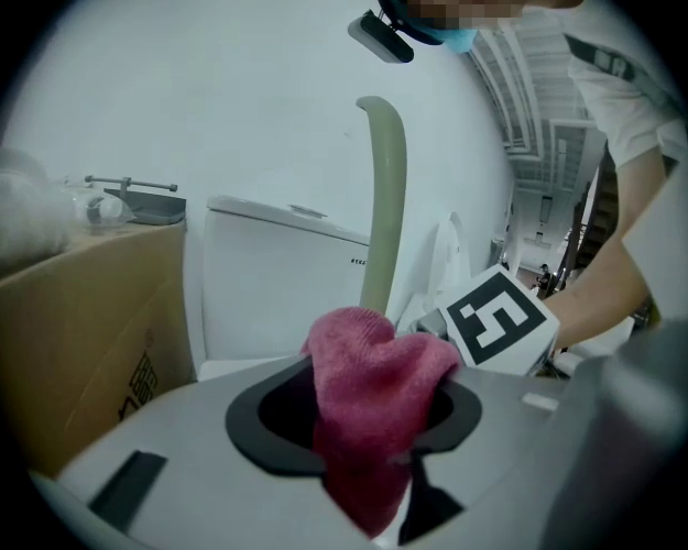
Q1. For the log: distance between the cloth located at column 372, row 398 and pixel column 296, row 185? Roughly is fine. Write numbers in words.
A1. five hundred twenty-eight millimetres

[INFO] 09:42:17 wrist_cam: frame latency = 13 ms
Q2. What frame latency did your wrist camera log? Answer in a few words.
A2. 13 ms

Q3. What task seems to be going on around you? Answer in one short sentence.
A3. Someone seems to be cleaning a bathroom area.

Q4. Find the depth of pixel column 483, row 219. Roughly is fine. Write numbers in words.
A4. one thousand two hundred fifty-five millimetres

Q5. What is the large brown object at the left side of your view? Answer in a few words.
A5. A cardboard box

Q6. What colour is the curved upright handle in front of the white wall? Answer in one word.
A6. Green

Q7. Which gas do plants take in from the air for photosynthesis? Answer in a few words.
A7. Carbon dioxide

